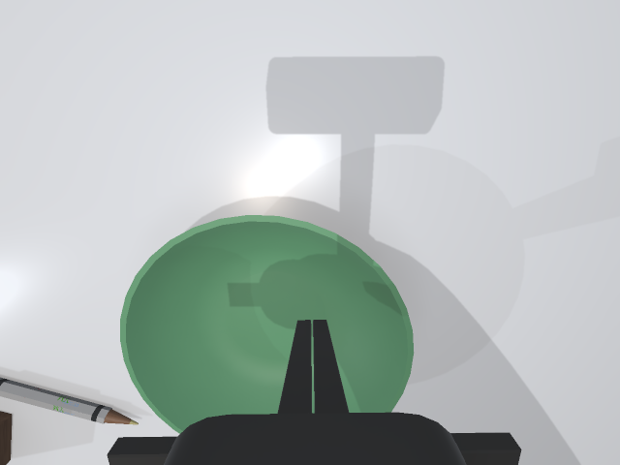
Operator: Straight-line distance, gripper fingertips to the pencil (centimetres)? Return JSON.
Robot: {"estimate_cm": 19.9}
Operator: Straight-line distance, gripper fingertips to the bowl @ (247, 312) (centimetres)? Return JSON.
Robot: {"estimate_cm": 5.6}
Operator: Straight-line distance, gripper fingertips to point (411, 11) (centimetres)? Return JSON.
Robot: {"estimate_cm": 15.9}
